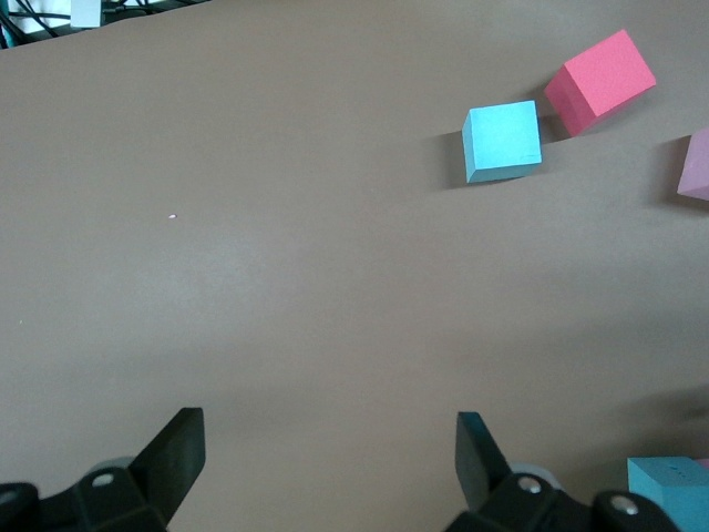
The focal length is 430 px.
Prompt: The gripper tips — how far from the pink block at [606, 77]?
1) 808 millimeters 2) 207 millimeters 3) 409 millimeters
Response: 3

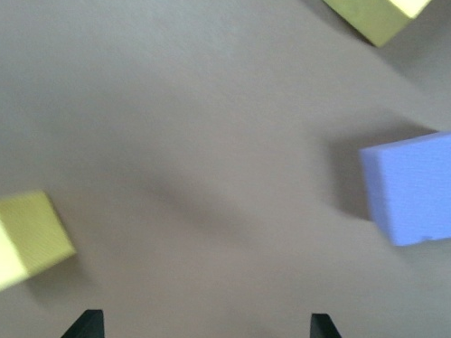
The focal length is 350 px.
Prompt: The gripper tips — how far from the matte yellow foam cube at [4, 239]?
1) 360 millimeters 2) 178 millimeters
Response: 2

